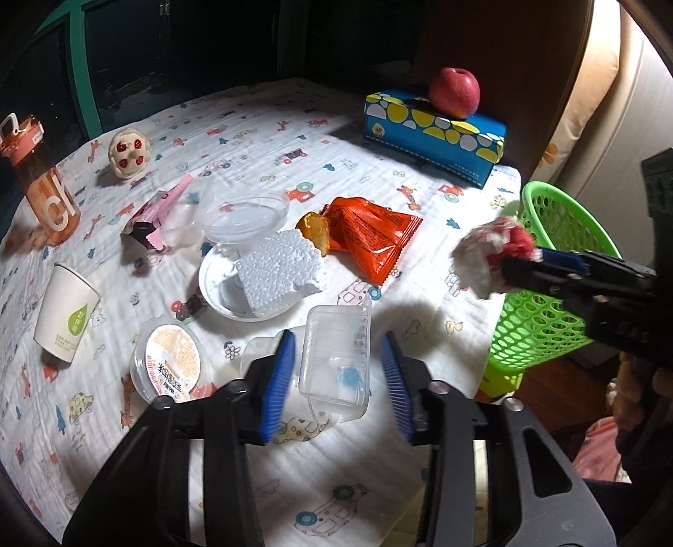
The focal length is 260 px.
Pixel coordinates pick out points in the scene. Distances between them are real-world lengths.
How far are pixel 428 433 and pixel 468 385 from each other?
0.142 metres

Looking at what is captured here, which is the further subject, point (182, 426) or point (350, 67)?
point (350, 67)

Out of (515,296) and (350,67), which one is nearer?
(515,296)

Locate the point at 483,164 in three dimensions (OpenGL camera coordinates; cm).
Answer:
(20.9, 15.5, -31.0)

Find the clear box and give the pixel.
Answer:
[334, 357]

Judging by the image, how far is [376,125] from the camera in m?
0.373

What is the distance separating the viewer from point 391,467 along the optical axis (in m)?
0.136

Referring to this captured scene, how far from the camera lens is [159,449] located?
4.4cm

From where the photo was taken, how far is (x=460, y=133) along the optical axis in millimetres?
296

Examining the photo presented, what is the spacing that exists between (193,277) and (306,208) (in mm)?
143

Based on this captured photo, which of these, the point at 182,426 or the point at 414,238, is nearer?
the point at 182,426

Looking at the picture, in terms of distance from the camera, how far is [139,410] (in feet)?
0.451

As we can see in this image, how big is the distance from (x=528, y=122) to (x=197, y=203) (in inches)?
21.93

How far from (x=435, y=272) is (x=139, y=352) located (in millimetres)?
251

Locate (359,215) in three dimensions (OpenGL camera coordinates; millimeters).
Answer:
(19, 53, -242)

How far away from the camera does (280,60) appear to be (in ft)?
1.968

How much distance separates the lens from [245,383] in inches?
3.12

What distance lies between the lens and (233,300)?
0.202m
